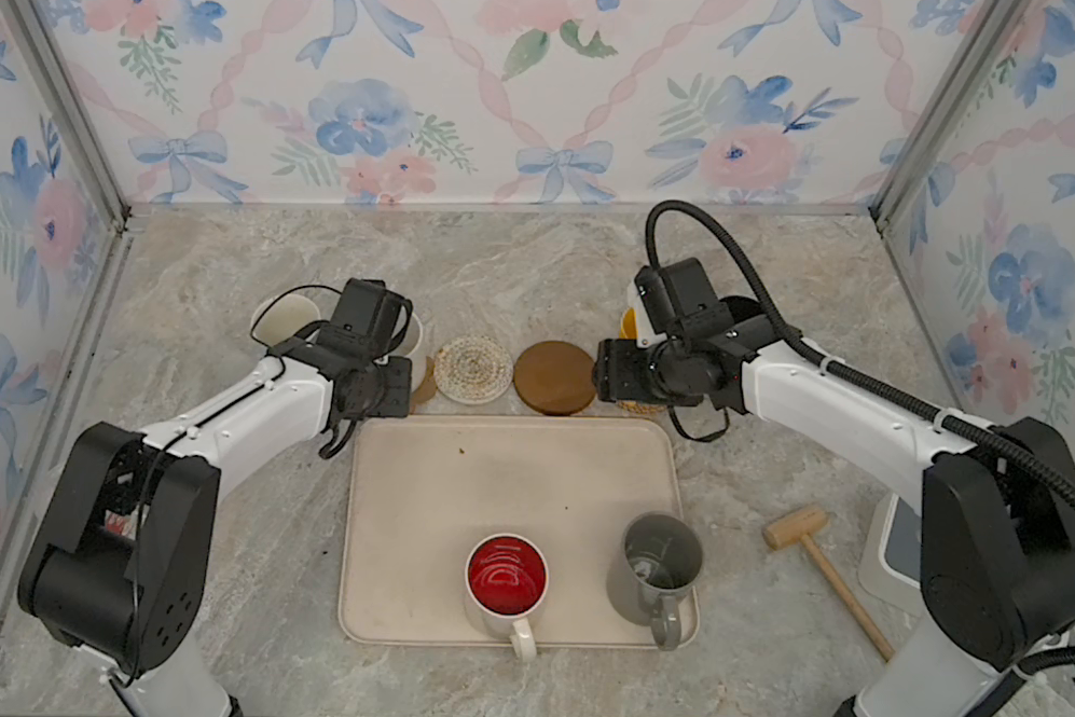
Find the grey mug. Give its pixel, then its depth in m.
(655, 559), 0.874 m
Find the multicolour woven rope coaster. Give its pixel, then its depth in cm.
(470, 372), 103.7 cm
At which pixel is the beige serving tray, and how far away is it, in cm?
(574, 485), 95.9 cm
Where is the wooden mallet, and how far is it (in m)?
(800, 524), 0.901 m
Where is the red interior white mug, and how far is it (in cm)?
(507, 574), 86.3 cm
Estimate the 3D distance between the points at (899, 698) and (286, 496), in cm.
63.2
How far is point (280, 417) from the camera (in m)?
0.602
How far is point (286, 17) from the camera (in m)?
1.019
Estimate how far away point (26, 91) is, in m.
1.038
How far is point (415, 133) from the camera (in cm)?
116.8
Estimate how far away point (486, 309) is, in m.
1.111
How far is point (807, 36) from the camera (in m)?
1.043
